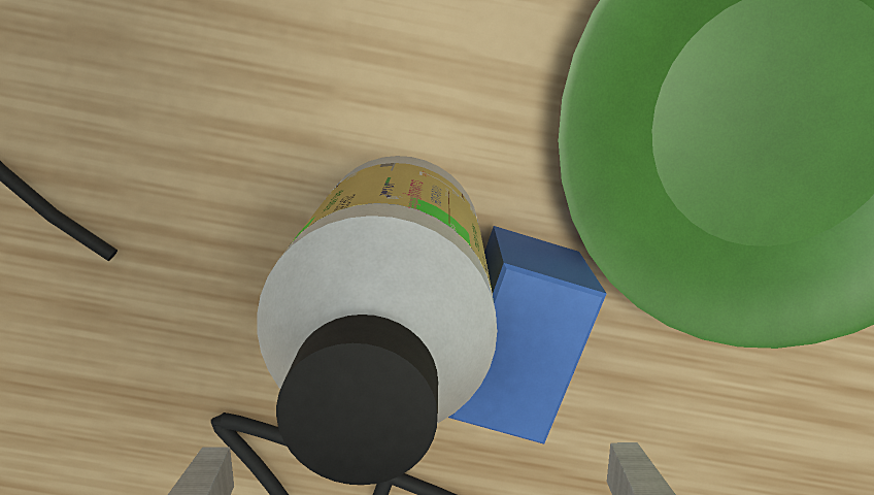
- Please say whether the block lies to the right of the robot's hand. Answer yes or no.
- Yes.
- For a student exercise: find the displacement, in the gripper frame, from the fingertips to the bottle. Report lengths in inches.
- 0.3 inches to the left, then 1.2 inches up, then 0.1 inches forward.
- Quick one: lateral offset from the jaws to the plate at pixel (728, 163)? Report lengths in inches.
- 4.2 inches to the right.
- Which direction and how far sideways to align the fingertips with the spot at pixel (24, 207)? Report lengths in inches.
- 5.7 inches to the left.
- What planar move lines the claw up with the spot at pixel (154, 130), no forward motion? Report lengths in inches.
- 3.6 inches to the left, then 2.1 inches up.
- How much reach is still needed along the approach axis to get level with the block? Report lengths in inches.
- Approximately 2.6 inches.
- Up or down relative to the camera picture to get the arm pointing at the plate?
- Up.
